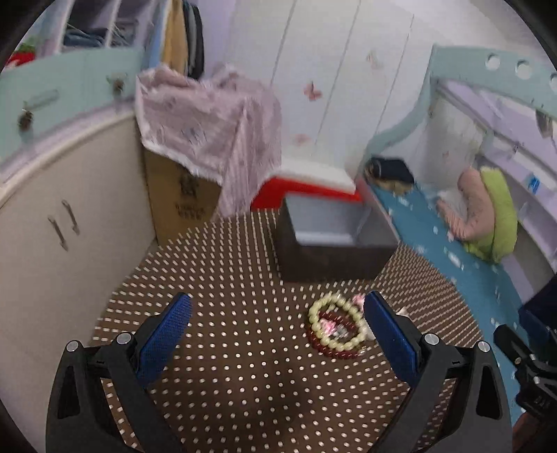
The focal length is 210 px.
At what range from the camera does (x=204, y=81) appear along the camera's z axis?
96.0cm

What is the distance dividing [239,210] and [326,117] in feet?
3.247

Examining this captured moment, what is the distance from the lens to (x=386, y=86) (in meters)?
1.102

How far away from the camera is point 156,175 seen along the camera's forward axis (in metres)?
0.817

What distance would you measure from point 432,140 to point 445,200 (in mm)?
519

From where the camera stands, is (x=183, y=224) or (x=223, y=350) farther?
(x=183, y=224)

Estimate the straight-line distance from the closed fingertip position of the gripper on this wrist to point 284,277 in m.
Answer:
0.123

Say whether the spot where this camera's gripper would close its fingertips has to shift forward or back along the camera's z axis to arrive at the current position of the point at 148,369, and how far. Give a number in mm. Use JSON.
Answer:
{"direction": "back", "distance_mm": 72}

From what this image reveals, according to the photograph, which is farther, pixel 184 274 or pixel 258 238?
pixel 258 238

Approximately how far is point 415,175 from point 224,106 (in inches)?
63.52

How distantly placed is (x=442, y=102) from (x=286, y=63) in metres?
1.229

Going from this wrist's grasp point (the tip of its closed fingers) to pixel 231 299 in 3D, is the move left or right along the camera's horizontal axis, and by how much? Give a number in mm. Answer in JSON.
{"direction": "left", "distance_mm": 52}

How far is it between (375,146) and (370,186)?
0.331 metres

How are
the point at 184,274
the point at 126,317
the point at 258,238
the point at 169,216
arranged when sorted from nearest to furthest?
the point at 126,317 < the point at 184,274 < the point at 258,238 < the point at 169,216

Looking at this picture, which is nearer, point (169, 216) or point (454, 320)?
point (454, 320)

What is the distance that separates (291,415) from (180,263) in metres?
0.209

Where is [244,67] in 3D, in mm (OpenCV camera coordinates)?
(-222, -1072, 1070)

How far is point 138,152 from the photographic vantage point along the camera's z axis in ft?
2.324

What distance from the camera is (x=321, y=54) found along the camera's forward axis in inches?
39.72

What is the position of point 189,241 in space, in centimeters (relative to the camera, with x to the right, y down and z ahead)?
(-12.3, 1.1, 27.5)

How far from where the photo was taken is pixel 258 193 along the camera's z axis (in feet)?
4.223

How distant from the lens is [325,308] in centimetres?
23.9

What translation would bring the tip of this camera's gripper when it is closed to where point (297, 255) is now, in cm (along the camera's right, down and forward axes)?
(2.0, -1.1, 9.7)

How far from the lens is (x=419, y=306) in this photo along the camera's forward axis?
26.1 cm

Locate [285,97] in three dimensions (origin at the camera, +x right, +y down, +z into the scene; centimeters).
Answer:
(4.1, -89.9, 122.4)

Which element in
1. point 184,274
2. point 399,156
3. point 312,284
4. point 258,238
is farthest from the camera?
point 399,156

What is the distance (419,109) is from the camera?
114.5 centimetres
